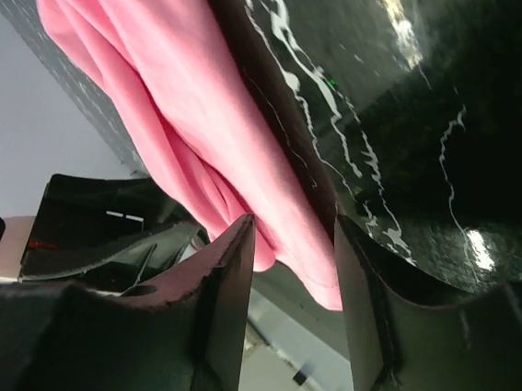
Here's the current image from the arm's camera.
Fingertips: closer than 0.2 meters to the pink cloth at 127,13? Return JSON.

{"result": true}

